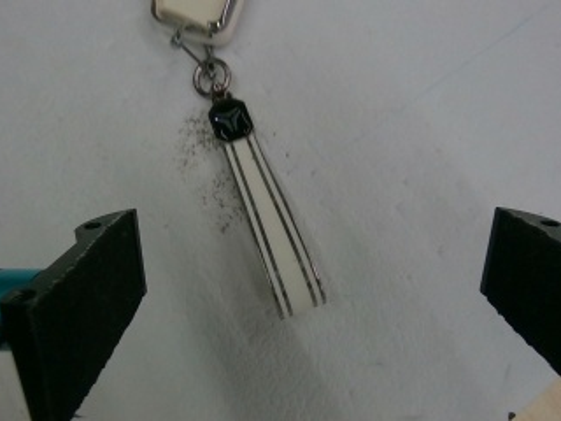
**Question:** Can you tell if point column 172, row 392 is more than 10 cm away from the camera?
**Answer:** Yes

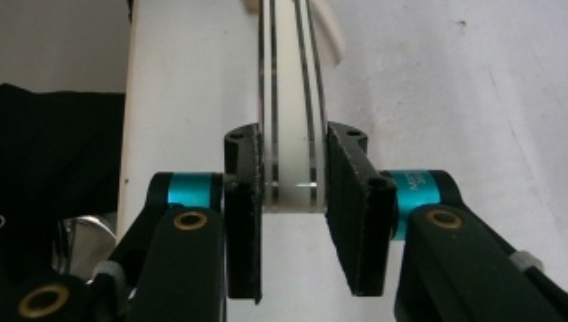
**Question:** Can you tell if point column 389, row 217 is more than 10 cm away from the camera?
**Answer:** No

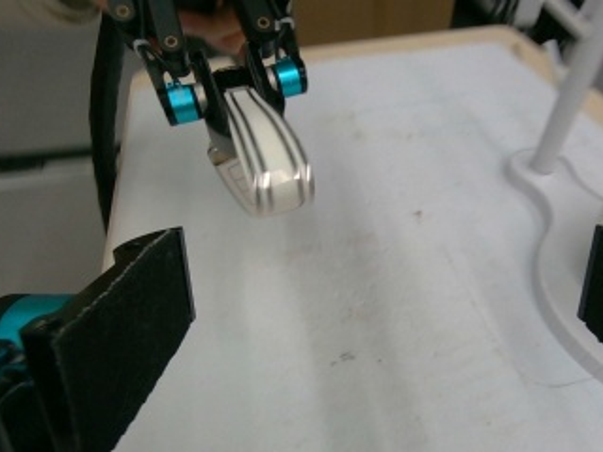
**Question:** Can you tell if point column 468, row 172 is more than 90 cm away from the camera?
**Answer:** No

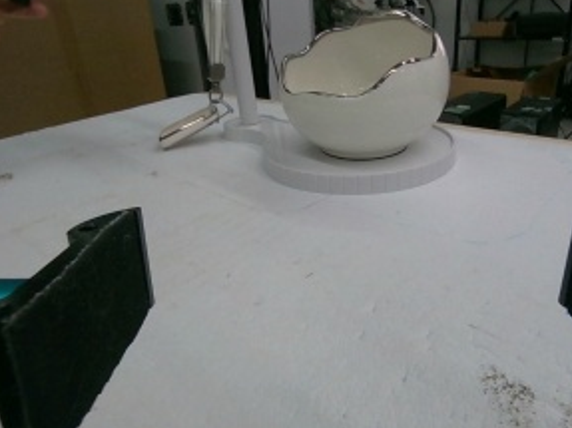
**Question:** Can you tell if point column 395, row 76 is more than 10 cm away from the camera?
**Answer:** Yes

